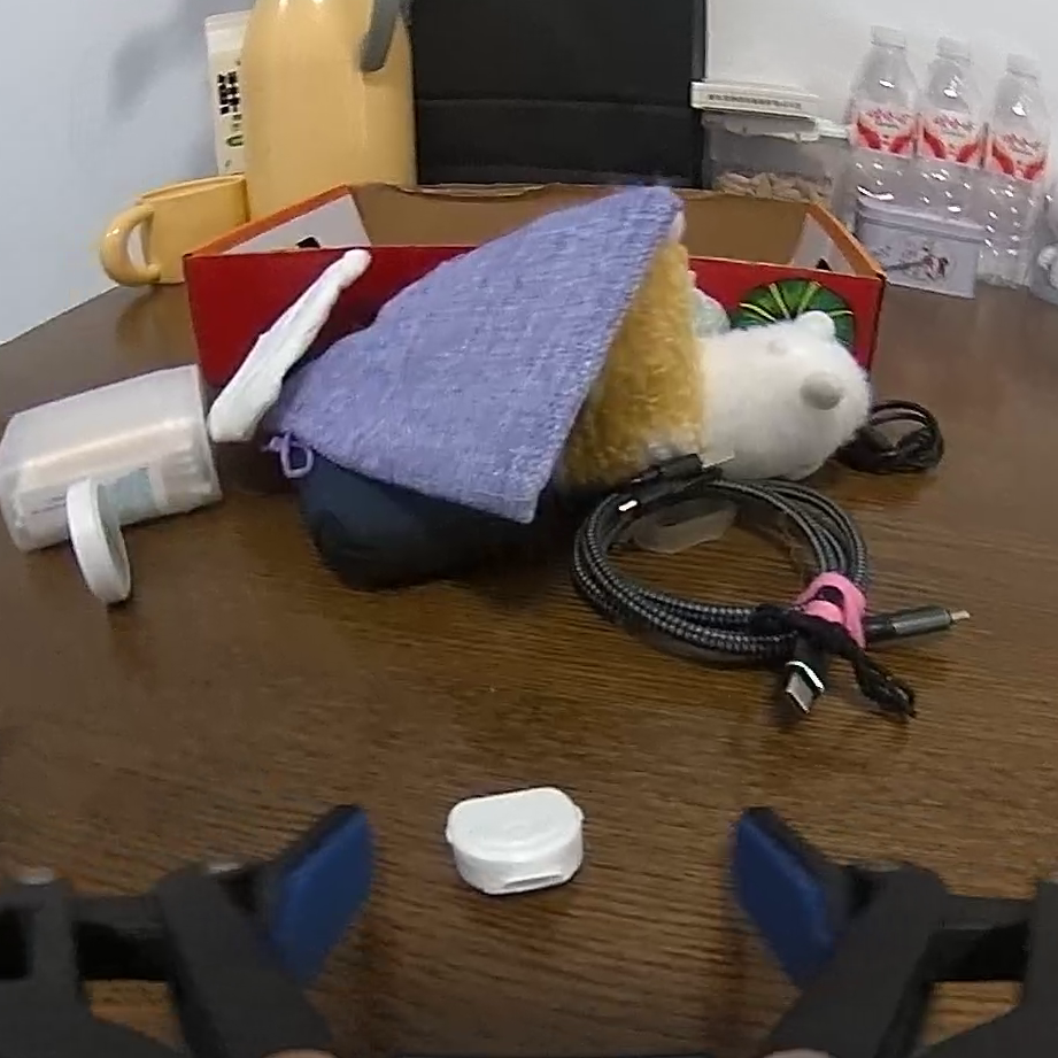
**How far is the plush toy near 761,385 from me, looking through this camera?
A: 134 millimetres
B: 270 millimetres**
B: 270 millimetres

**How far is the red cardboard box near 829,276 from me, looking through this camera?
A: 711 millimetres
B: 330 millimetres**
B: 330 millimetres

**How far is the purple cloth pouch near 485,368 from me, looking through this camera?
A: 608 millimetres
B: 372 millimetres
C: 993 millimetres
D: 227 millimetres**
D: 227 millimetres

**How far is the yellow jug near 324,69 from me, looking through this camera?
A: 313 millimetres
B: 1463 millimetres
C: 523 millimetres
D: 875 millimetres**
C: 523 millimetres

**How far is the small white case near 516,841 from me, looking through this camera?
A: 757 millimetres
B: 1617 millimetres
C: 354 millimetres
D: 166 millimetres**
D: 166 millimetres

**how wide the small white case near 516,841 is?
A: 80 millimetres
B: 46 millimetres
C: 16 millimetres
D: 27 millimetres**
D: 27 millimetres

